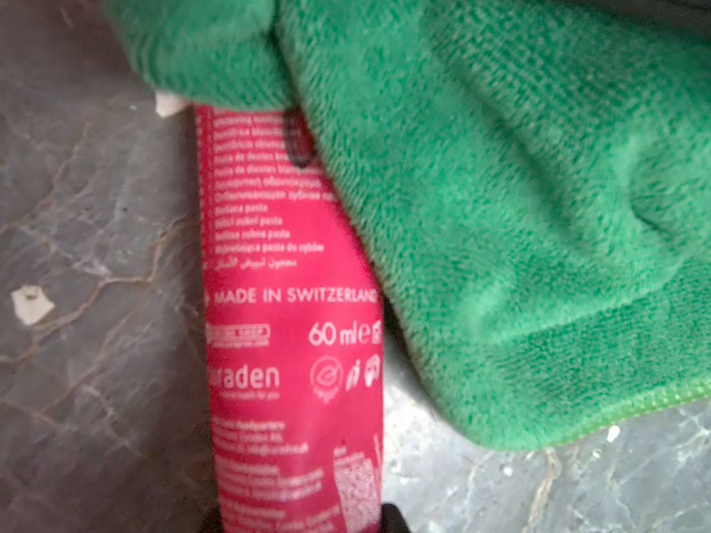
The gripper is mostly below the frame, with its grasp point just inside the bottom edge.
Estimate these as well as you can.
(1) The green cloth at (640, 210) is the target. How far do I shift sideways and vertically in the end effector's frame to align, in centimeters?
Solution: right 5.9 cm and up 5.9 cm
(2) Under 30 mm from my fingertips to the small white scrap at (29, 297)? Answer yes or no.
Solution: no
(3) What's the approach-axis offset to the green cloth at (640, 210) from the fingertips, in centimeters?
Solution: ~1.5 cm
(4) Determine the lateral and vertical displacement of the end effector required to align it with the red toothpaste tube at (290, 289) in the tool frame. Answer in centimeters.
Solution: left 0.2 cm and up 4.8 cm
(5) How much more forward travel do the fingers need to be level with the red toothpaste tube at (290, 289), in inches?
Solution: ~0.3 in
